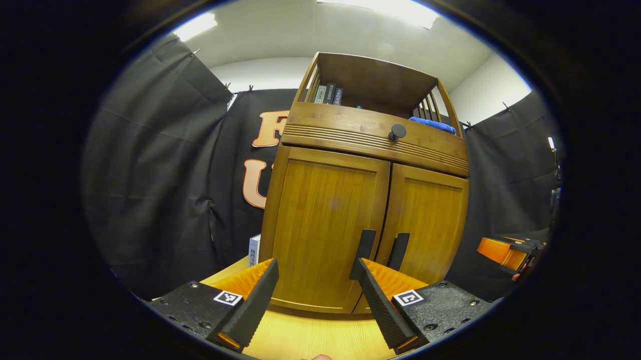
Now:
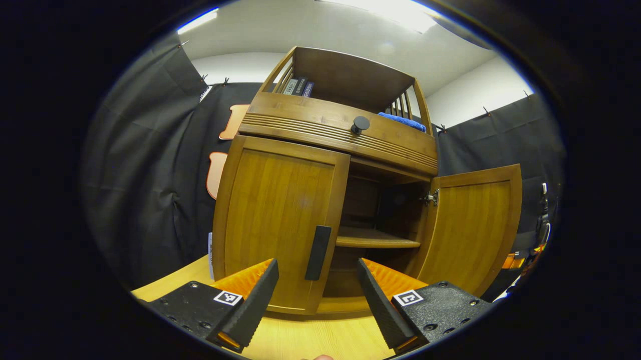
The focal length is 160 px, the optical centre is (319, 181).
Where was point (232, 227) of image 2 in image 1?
[280, 233]
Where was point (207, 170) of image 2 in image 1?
[243, 177]
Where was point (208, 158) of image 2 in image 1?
[243, 165]
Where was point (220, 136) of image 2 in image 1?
[253, 143]
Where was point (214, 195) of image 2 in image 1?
[255, 202]
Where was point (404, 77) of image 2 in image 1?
[427, 78]
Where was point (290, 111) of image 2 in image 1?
[329, 121]
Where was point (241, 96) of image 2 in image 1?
[269, 103]
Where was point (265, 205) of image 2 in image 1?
[313, 211]
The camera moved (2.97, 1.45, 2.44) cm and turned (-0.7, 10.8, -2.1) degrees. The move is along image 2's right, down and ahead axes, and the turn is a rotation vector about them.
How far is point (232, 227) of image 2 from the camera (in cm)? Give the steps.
Same point in image 1: (280, 233)
Lens distortion: too large to triangulate
Depth by eye ≈ 29.1 cm
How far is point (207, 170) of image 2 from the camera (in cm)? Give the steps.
Same point in image 1: (243, 177)
Lens distortion: too large to triangulate
Depth by eye ≈ 79.0 cm
